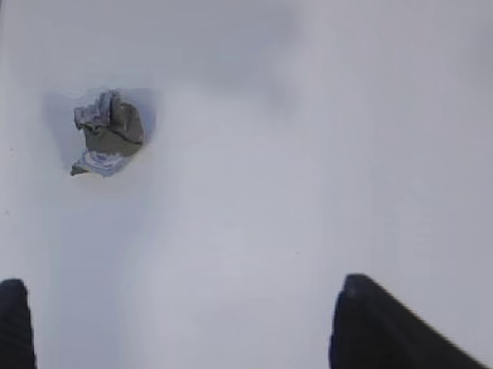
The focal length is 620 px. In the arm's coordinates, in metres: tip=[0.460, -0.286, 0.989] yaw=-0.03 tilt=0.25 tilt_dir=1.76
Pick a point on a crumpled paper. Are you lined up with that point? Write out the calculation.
Crumpled paper: pixel (105, 132)
Spot straight below the gripper: (191, 143)
Offset right in the picture ≈ -0.040 m
Offset up in the picture ≈ 0.009 m
Picture right, in the arm's axes = (cos(yaw), sin(yaw)) = (cos(-0.03), sin(-0.03)) = (1.000, -0.030)
Picture up, in the arm's axes = (-sin(yaw), cos(yaw)) = (0.030, 1.000)
Move = offset right × picture right + offset up × picture up = -0.040 × (1.000, -0.030) + 0.009 × (0.030, 1.000) = (-0.040, 0.010) m
Goal = tip + move = (0.460, -0.286) + (-0.040, 0.010) = (0.420, -0.276) m
Length of the move = √((-0.040)² + 0.010²) = 0.041 m
Lined up (within 0.02 m)? 0.041 ≥ 0.02, so no
